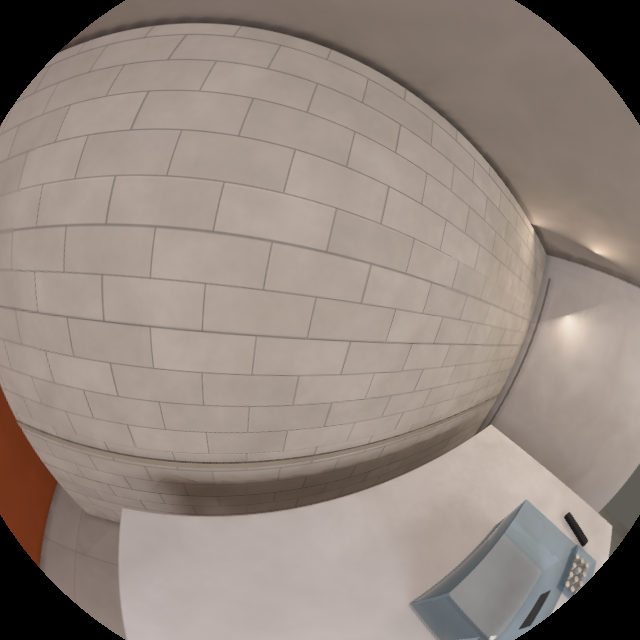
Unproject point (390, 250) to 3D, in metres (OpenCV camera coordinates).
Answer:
(0.192, -0.189, 0.574)

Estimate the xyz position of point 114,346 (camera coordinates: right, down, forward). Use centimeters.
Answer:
(-49.5, 6.4, 38.2)

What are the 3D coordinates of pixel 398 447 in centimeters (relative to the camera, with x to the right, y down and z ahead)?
(41.4, 67.2, 101.1)

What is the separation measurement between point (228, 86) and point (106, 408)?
0.886 metres

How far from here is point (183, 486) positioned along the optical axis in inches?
23.58

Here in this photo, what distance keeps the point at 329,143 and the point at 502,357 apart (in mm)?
1663

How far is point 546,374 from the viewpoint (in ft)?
3.747

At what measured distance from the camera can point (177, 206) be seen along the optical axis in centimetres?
35.3

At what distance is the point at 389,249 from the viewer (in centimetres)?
57.1

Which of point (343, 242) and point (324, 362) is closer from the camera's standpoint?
point (343, 242)

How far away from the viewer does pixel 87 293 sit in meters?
0.317

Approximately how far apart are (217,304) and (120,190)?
0.352 meters

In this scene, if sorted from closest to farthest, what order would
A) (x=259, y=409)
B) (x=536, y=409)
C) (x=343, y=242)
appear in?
(x=343, y=242)
(x=259, y=409)
(x=536, y=409)

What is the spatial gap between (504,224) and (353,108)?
2.922 feet

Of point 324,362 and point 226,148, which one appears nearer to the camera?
point 226,148

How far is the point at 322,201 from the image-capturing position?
1.519ft

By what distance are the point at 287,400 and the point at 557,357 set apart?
6.724ft

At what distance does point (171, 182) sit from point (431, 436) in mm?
1622

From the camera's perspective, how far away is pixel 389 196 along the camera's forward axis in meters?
0.516

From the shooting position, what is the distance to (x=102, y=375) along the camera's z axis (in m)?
0.382

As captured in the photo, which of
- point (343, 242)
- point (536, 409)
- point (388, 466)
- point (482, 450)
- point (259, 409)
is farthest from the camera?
point (536, 409)

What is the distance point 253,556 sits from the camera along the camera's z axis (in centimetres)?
33.5

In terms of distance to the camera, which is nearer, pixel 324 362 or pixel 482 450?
pixel 324 362
